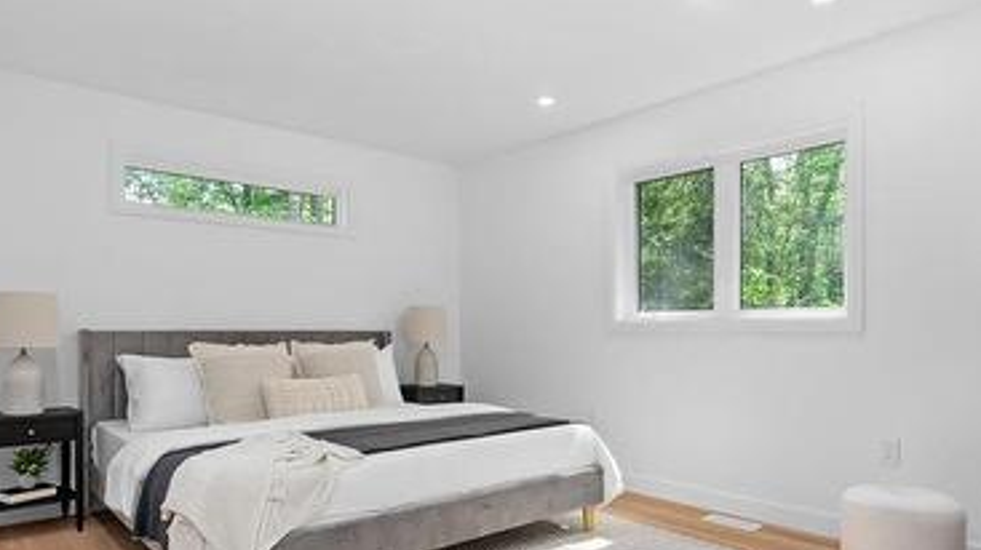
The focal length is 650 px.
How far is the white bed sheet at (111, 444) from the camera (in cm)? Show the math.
Edges: (126, 420), (92, 464)
Actual size ≈ 29.7 cm
Size in the image = √((126 - 92)² + (464 - 420)²) = 56 px
Depth = focal length · actual size / size in the image = 650 · 29.7 / 56 = 344.7 cm
